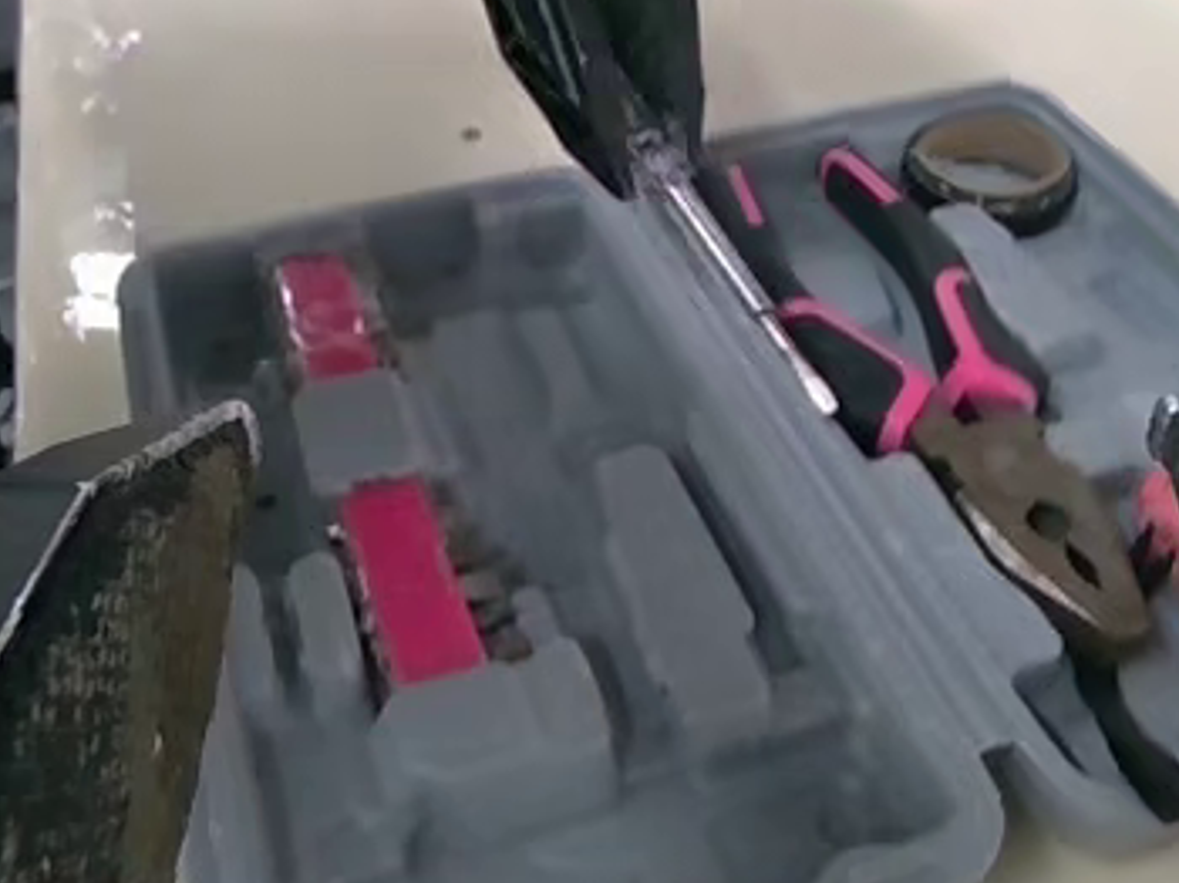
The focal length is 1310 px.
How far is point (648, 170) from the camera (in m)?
0.27
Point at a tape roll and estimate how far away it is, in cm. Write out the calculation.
Pixel: (988, 166)
Endpoints: (916, 135), (1072, 191)
Apparent span = sqrt((1072 - 916)**2 + (191 - 135)**2) = 166 px
Physical span ~ 4.1 cm
Distance from the camera = focal length * physical span / apparent span = 1310 * 4.1 / 166 = 32.4 cm
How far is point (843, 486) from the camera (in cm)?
24.6
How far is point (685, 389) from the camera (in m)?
0.28
